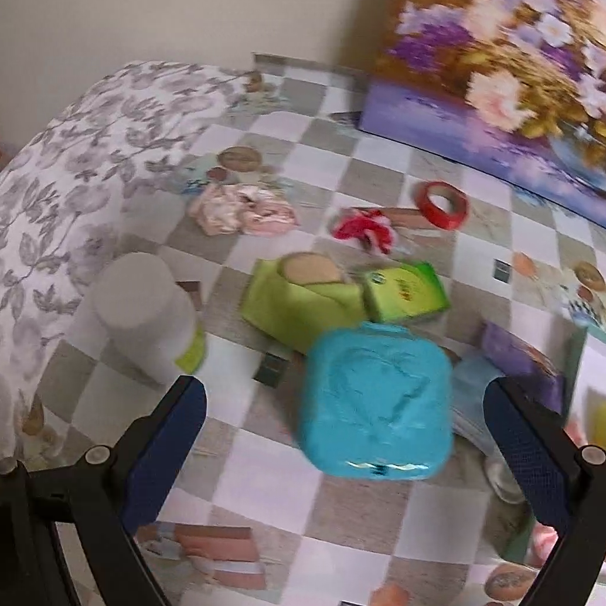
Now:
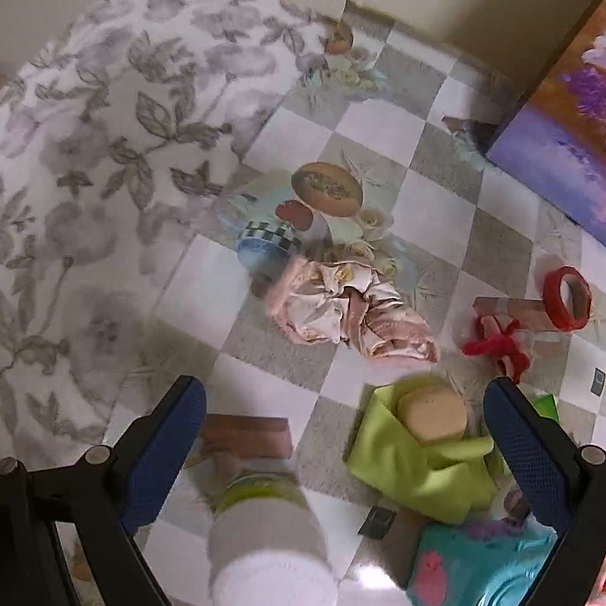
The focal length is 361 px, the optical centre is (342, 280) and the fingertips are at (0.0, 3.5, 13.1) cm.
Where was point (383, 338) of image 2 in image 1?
[259, 214]
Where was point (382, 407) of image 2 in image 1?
[266, 266]
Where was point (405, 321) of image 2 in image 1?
[274, 203]
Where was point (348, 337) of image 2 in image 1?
[241, 224]
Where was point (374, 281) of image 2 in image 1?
[258, 190]
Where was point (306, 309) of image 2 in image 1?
[213, 207]
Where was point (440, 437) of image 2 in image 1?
[313, 282]
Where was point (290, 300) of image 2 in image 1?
[204, 204]
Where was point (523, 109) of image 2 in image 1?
[372, 85]
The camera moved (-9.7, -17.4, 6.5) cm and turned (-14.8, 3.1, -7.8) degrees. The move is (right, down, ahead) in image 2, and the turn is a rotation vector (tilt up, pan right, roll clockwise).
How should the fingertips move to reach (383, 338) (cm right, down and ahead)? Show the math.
Match in image 1: (259, 214)
Lens distortion: small
With the camera's turn undone = (259, 214) rotated by (14.8, -3.1, 7.8) degrees = (247, 95)
Shift in y = 95 - 338 = -243 px
Pixels from centre = 95 - 280 = -185 px
Depth = (focal length * move down - pixels from centre * move ahead) / shift = (361 * (-17.4) - (-185) * 6.5) / (-243) = (-6281.4 - (-1202.5)) / (-243) = -5078.9 / (-243) = 20.9 cm
Right of the camera = (x - centre x) * depth / focal length = (383 - 342) * 20.9 / 361 = 2.4 cm
Down from the camera = (y - centre y) * depth / focal length = (338 - 280) * 20.9 / 361 = 3.4 cm
Offset = (right, down, depth) - fingertips = (2.4, 3.4, 20.9) - (0.0, 3.5, 13.1) = (2.4, -0.1, 7.8) cm
Between the fingers? no
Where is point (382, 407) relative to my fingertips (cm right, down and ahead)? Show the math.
Match in image 1: (266, 266)
Lens distortion: small
With the camera's turn undone = (266, 266) rotated by (14.8, -3.1, 7.8) degrees = (250, 156)
Shift in y = 156 - 407 = -251 px
Pixels from centre = 156 - 280 = -124 px
Depth = (focal length * move down - pixels from centre * move ahead) / shift = (361 * (-17.4) - (-124) * 6.5) / (-251) = (-6281.4 - (-806)) / (-251) = -5475.4 / (-251) = 21.8 cm
Right of the camera: about 2.6 cm
Down from the camera: about 8.0 cm
Offset = (right, down, depth) - fingertips = (2.6, 8.0, 21.8) - (0.0, 3.5, 13.1) = (2.6, 4.5, 8.7) cm
Between the fingers? no
